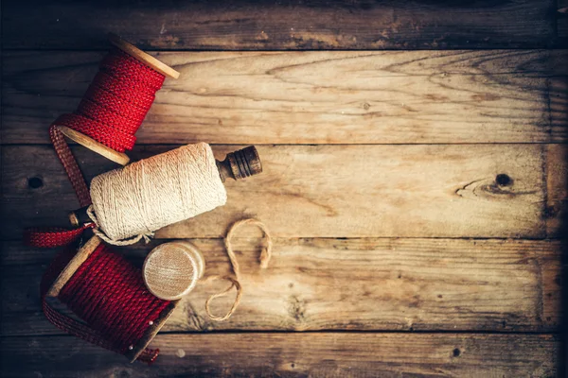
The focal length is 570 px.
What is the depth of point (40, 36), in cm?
46.0
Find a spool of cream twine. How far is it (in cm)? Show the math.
Pixel: (155, 194)
Endpoints: (91, 218), (217, 169)
Apparent size = sqrt((217 - 91)^2 + (218 - 169)^2) = 135 px
Real size ≈ 9.9 cm
Distance from the camera = focal length * real size / apparent size = 570 * 9.9 / 135 = 41.8 cm
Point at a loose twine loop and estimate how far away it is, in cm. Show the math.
Pixel: (236, 266)
Endpoints: (214, 319), (258, 220)
Apparent size = sqrt((258 - 214)^2 + (319 - 220)^2) = 108 px
Real size ≈ 8.8 cm
Distance from the camera = focal length * real size / apparent size = 570 * 8.8 / 108 = 46.4 cm
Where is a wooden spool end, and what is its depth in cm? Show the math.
Pixel: (95, 146)
Endpoints: (57, 127), (128, 162)
Apparent size = sqrt((128 - 57)^2 + (162 - 127)^2) = 79 px
Real size ≈ 5.6 cm
Distance from the camera = focal length * real size / apparent size = 570 * 5.6 / 79 = 40.4 cm
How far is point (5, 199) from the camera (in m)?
0.461
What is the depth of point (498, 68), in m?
0.466
